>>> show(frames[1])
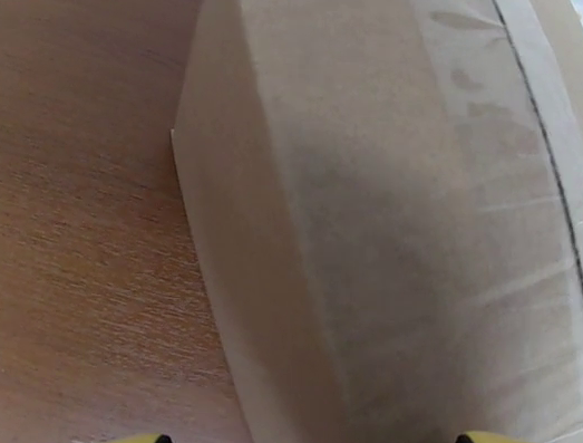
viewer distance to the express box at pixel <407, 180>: 103 mm.
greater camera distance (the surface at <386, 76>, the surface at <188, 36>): The surface at <188, 36>.
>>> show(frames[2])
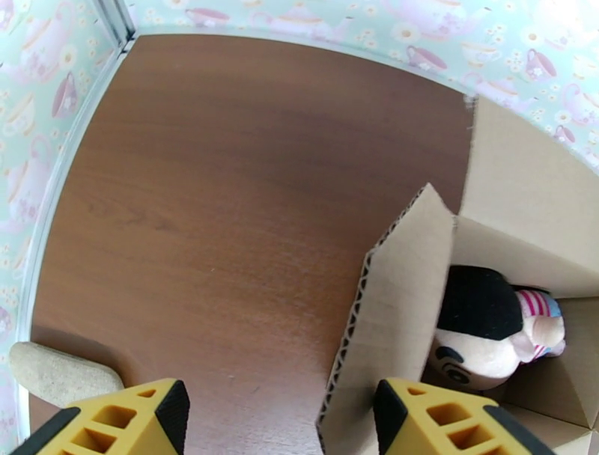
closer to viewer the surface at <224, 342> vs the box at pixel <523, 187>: The box at pixel <523, 187>.
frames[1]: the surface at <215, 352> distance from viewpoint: 238 mm.
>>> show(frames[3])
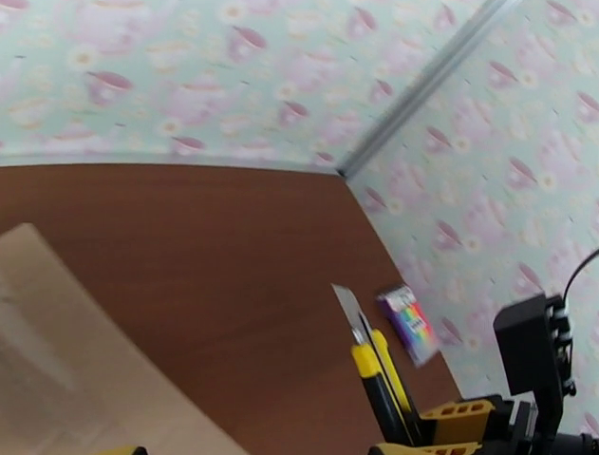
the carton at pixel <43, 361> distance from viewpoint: 166 mm.
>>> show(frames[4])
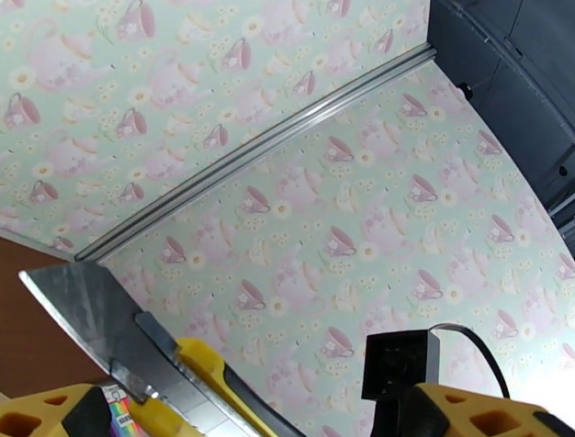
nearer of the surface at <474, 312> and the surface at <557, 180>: The surface at <474, 312>.
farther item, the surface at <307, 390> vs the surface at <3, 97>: The surface at <307, 390>.
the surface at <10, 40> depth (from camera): 323 mm.
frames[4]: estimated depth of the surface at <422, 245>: 712 mm.
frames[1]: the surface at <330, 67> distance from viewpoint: 105 mm.
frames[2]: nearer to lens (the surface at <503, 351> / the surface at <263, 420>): The surface at <503, 351>.
